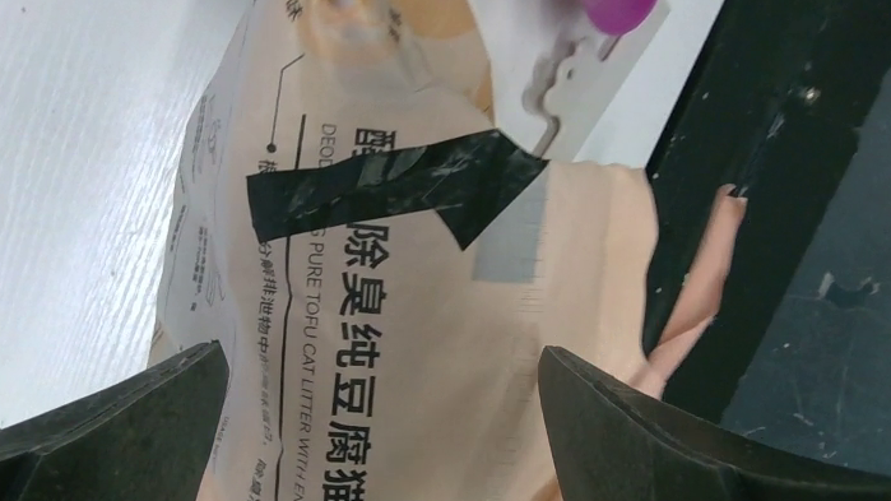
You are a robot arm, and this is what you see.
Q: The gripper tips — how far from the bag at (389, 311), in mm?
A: 12 mm
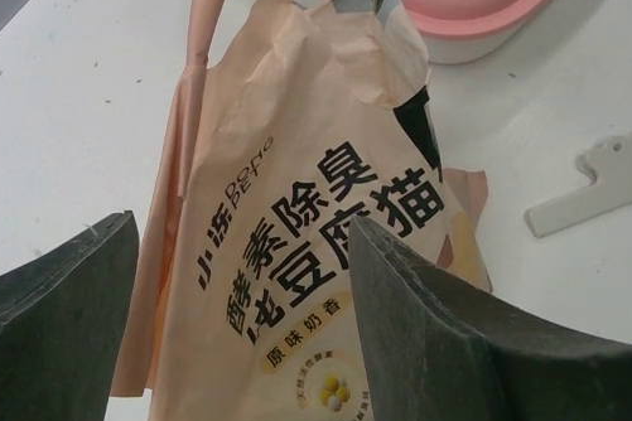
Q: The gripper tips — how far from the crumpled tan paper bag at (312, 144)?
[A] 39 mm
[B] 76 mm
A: B
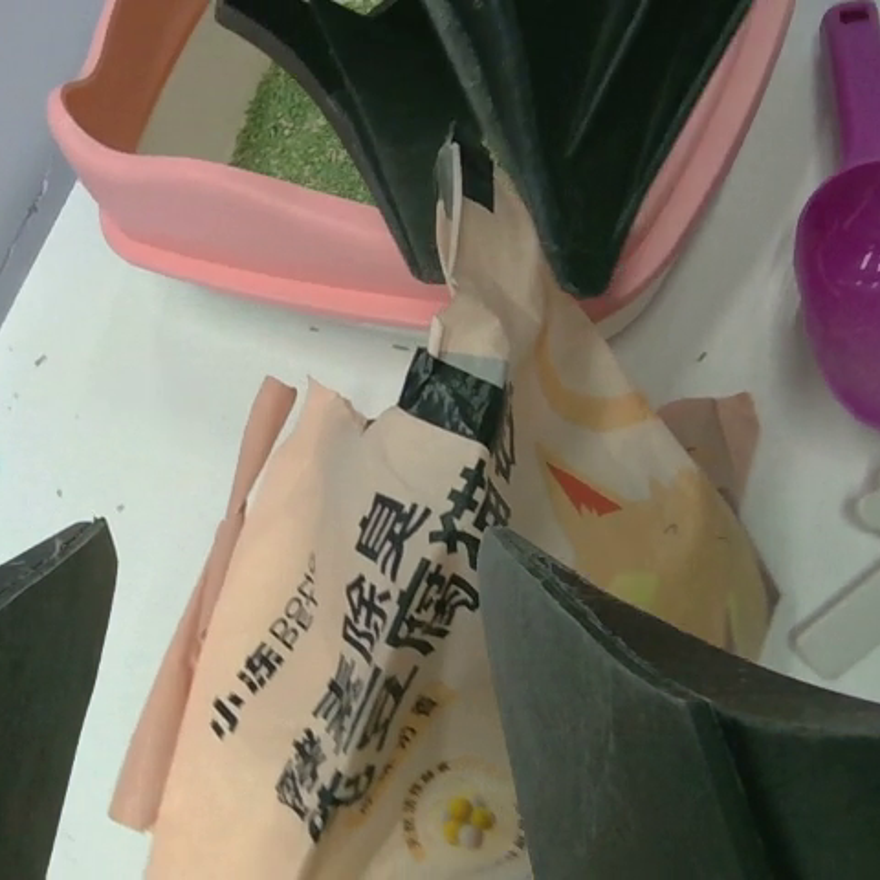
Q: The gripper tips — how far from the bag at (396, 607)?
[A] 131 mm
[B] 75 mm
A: B
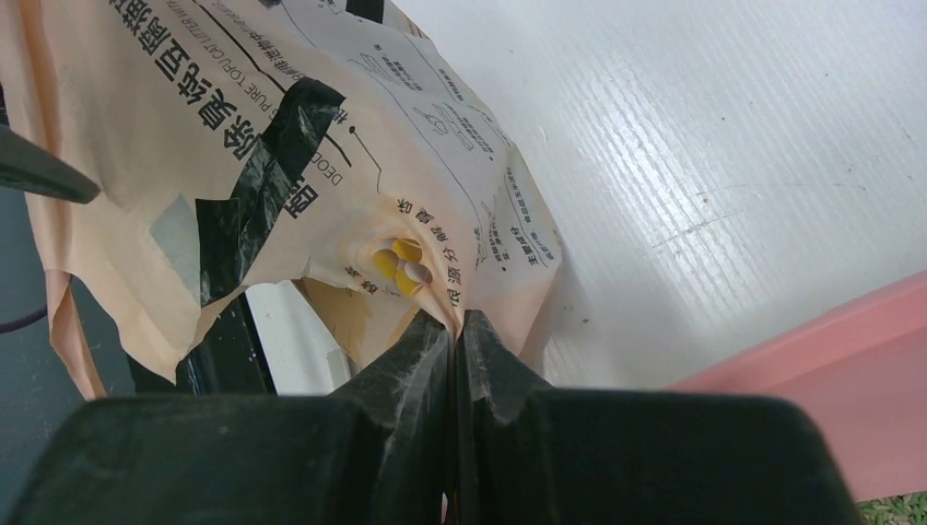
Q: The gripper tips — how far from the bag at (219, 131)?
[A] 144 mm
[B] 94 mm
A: B
